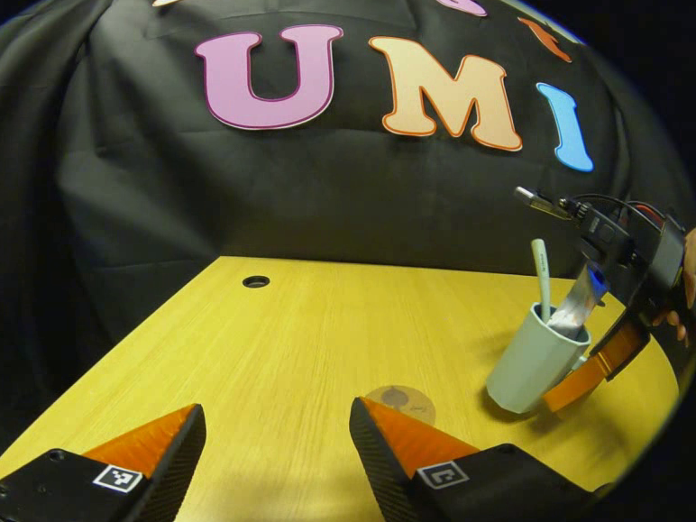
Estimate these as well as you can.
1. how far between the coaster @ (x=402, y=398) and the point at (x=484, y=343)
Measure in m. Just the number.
0.189
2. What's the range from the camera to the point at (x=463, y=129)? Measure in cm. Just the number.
53.1
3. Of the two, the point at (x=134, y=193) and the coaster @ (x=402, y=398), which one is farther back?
point at (x=134, y=193)
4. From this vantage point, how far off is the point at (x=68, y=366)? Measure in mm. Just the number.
408
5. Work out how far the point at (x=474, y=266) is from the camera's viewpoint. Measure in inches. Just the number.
26.4
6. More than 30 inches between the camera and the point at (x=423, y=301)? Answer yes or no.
No.
